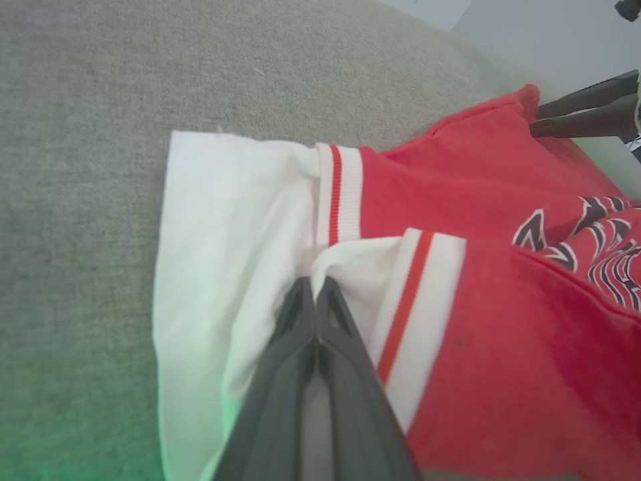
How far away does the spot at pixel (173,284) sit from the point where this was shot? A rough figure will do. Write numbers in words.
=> Three inches.
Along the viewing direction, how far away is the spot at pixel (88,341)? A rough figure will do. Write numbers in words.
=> Three inches.
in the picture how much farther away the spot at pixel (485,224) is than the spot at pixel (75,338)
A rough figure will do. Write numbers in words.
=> Three inches.
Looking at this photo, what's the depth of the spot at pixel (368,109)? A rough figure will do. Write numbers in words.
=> Six inches.
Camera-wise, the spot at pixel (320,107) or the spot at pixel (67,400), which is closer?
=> The spot at pixel (67,400).
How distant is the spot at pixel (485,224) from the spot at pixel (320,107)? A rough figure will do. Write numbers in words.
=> Four inches.
